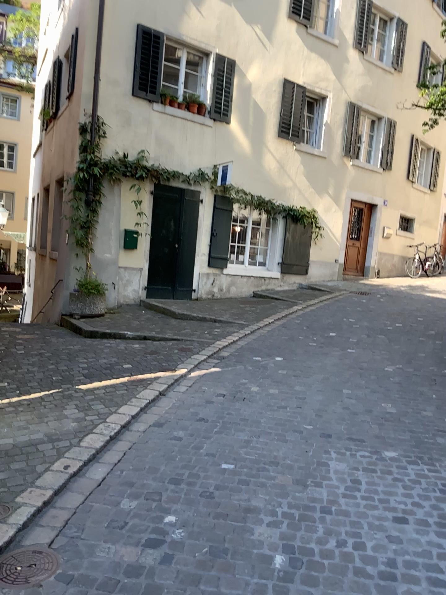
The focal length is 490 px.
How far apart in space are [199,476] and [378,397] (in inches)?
95.0

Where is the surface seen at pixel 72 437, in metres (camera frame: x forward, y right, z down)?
(3.53, -1.09, 1.01)

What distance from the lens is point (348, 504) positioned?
285 cm

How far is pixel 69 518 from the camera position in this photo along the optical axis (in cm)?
258

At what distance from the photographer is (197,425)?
3.94 m

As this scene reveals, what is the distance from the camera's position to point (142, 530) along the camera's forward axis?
2516mm

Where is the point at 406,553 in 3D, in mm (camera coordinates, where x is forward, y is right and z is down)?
(2420, 901, 1270)

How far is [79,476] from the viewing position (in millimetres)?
3010

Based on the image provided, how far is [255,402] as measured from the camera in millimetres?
4555

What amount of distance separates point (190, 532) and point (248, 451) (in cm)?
106

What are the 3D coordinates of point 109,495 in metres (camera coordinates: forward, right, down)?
(2.83, -0.66, 1.15)

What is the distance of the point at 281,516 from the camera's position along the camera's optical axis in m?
2.70

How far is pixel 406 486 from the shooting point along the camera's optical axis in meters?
3.11

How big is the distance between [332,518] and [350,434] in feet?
4.14

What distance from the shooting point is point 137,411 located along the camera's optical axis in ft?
13.6
